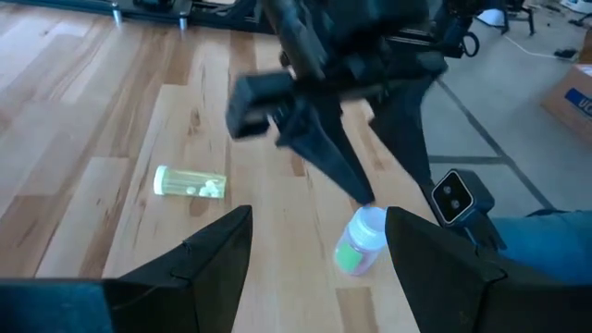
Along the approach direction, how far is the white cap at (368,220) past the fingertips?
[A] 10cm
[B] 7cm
[A]
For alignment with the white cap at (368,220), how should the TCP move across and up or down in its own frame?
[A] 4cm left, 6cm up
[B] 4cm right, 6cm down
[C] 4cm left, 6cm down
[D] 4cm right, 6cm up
[B]
